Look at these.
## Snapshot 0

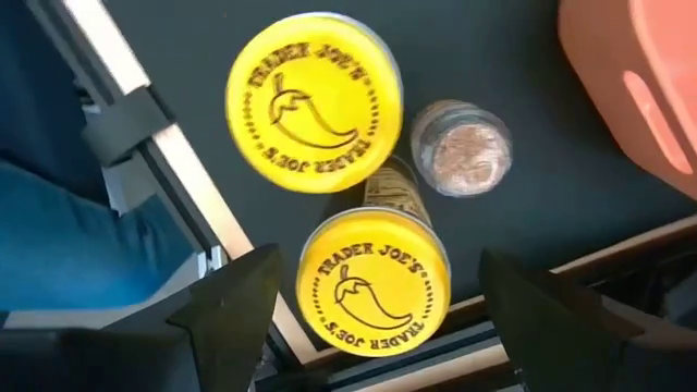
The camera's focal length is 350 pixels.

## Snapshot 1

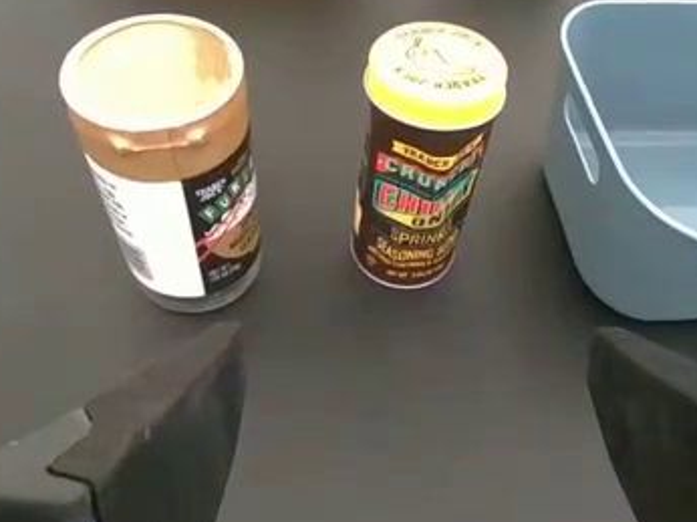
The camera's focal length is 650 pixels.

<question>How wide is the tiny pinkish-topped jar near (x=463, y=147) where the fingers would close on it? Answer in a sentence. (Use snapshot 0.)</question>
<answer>I'd say 0.042 m.</answer>
